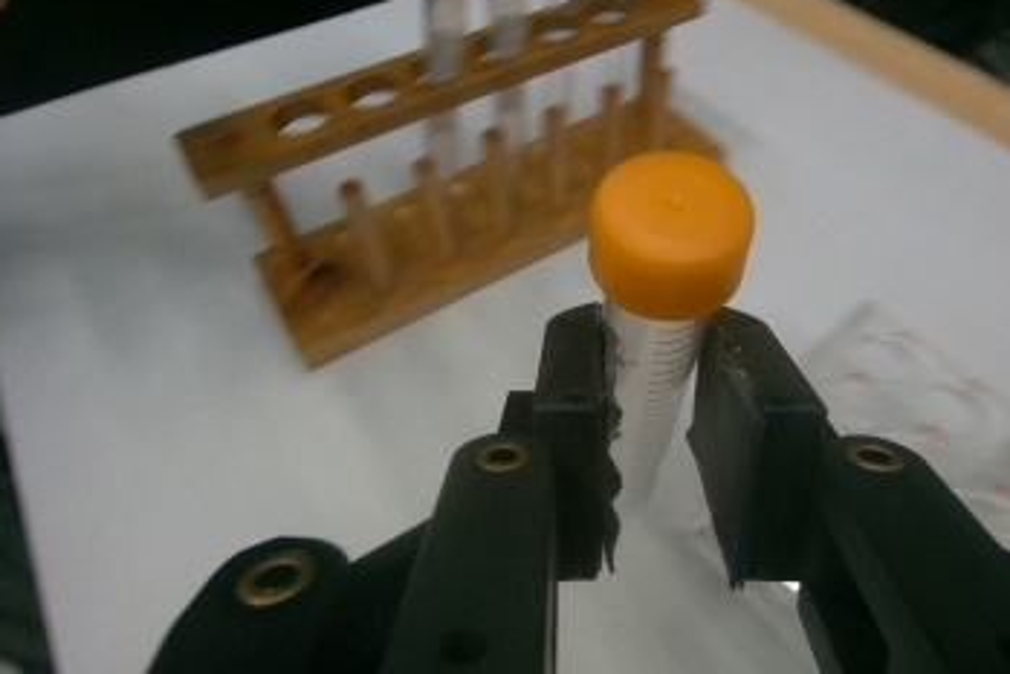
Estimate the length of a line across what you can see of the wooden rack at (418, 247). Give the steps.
Real span ≈ 21.0 cm
Opposite edges: (271, 238), (661, 55)
Span in pixels = √((661 − 271)² + (238 − 55)²) = 431 px
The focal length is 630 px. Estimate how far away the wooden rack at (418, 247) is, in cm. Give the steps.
Distance = focal length × real span / span in pixels = 630 × 21.0 / 431 = 30.7 cm
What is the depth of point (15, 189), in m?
0.341
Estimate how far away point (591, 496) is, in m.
0.075
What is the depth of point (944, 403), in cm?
18.7
